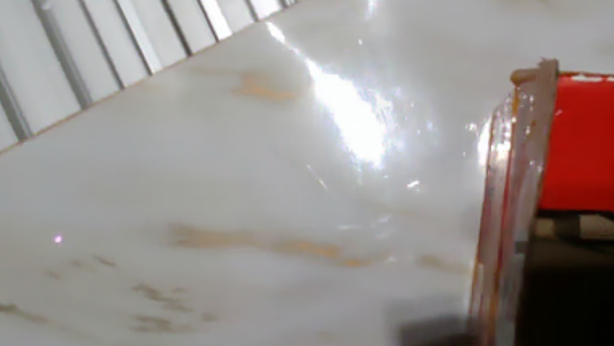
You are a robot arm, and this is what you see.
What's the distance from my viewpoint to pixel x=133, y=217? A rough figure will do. about 0.45 metres
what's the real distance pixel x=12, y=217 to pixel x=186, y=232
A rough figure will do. about 0.11 metres
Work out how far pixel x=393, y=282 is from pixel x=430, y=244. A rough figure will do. about 0.03 metres
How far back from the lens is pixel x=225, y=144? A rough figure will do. about 0.45 metres
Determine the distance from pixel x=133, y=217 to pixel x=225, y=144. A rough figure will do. about 0.07 metres
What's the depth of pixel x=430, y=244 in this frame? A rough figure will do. about 0.43 metres
